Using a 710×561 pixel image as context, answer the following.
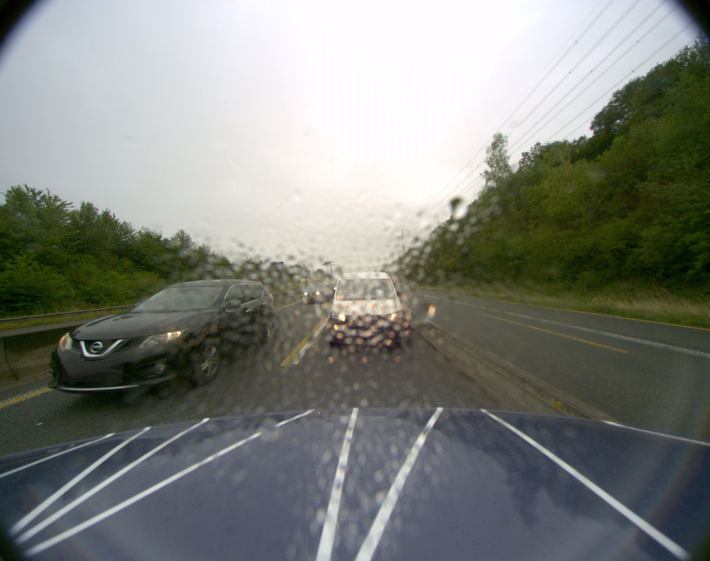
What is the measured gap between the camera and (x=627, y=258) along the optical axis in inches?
486

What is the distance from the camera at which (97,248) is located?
37988mm

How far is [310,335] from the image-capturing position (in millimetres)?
7815

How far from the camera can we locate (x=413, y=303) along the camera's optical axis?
55.6 ft

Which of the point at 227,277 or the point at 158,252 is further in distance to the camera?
the point at 227,277

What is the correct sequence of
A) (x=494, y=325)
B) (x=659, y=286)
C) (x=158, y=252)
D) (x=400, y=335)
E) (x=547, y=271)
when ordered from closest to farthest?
(x=400, y=335) < (x=494, y=325) < (x=659, y=286) < (x=547, y=271) < (x=158, y=252)

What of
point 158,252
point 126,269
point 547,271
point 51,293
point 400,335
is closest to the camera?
point 400,335

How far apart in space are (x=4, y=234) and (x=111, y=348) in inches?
1399

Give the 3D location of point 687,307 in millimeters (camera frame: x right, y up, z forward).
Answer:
(11974, -873, 9017)

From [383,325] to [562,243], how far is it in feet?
55.0

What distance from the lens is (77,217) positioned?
30.9 metres

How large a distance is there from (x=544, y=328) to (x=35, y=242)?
41.9 m

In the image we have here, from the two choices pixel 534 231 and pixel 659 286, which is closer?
pixel 659 286

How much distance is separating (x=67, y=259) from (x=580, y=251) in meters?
46.2

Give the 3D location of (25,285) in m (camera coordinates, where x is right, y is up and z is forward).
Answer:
(-26.76, -0.15, 20.18)

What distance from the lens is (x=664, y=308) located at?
367 inches

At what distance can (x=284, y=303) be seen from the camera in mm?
19875

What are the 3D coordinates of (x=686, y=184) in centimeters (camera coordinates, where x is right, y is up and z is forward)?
(1394, 418, 1053)

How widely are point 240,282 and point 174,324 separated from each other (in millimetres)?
67326

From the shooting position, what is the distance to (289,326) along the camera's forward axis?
31.5 ft

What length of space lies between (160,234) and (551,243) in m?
53.5

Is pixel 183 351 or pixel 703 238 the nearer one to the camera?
pixel 183 351

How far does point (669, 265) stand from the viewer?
10795 millimetres
